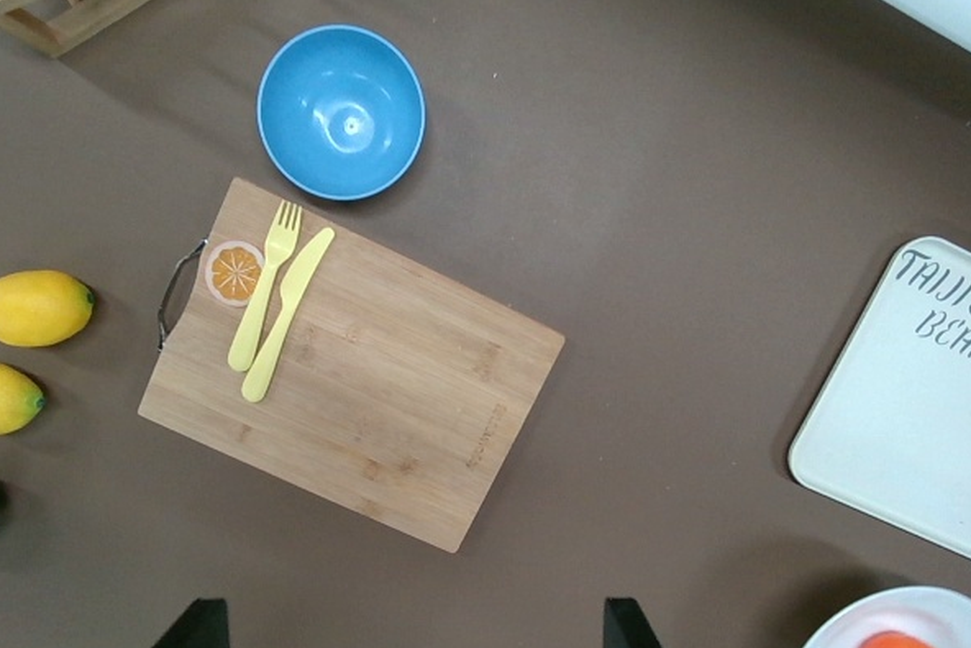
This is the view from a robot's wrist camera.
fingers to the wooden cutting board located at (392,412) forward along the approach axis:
43 cm
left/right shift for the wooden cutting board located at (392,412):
5 cm to the left
